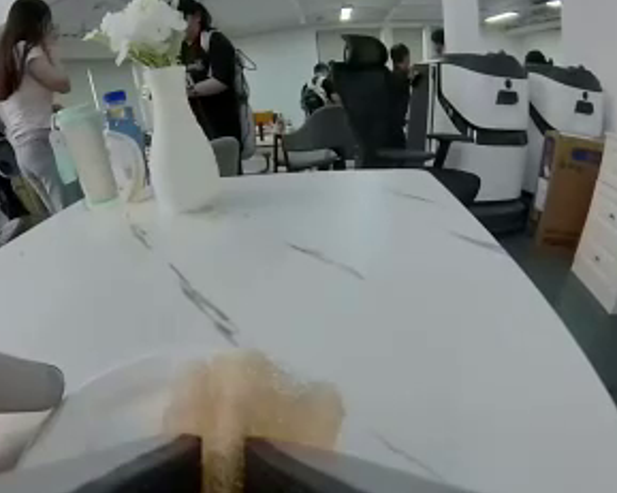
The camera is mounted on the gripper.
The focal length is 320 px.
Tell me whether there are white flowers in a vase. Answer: Yes, there are.
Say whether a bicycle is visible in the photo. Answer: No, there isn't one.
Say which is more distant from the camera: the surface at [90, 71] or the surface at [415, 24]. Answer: the surface at [415, 24]
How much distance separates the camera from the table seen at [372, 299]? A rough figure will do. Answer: 26 cm
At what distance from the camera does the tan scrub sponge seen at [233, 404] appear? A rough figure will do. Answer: 10 cm
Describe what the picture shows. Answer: A gripper holds a tan, spongy-looking object over a white marbled table with a flower vase and drink containers, while people, office chairs and large white-and-black machines fill the room behind.
